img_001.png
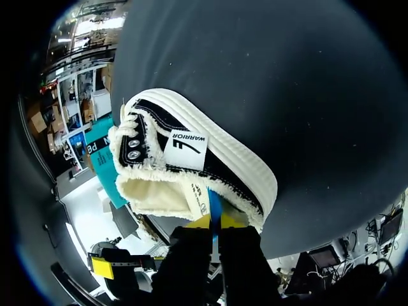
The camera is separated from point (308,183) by 10 cm.
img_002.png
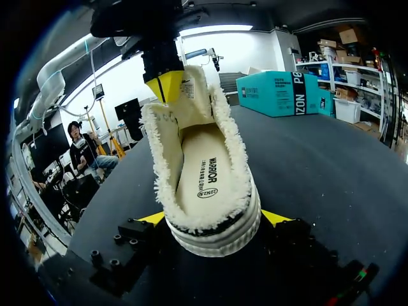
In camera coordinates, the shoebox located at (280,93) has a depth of 33 cm.
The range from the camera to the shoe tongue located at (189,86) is 13 cm.
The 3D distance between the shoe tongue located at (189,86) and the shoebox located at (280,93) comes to 32 cm.
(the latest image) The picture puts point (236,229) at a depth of 6 cm.
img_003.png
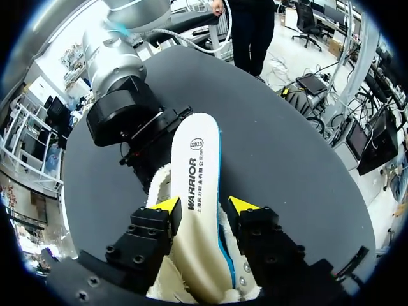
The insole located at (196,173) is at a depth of 11 cm.
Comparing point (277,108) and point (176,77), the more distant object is point (176,77).
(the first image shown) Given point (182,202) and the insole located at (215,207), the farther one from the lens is point (182,202).
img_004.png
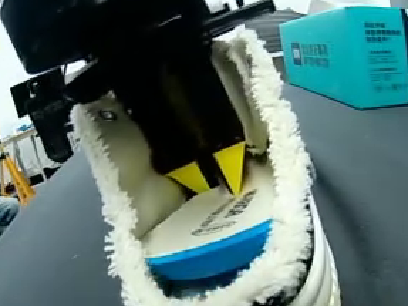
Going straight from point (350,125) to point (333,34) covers 16 cm.
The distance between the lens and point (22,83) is 270 cm.
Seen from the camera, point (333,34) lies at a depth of 39 cm.
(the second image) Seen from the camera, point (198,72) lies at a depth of 12 cm.
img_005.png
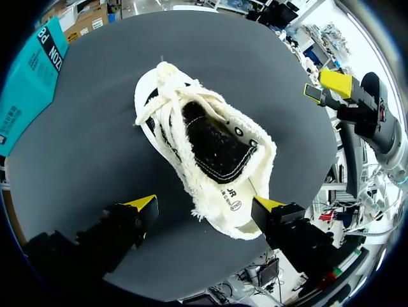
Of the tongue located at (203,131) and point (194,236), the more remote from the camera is point (194,236).
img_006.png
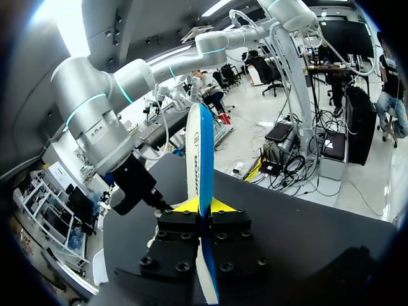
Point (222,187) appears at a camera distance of 42 cm.
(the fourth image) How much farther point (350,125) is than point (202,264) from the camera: 24 cm.
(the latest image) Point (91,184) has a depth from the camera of 269 cm.
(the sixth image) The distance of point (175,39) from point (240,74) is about 313 cm.
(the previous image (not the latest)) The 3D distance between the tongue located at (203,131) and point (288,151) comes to 22 cm.
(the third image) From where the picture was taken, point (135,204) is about 19 cm away.
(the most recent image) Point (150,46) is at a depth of 339 cm.
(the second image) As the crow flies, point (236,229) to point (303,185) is 10 cm.
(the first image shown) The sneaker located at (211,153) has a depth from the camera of 11 cm.
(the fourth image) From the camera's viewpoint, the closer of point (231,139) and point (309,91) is point (231,139).
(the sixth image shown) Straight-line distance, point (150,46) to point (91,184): 479 cm.
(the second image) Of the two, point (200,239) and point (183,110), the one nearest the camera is point (200,239).
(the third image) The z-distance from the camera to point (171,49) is 40 cm.
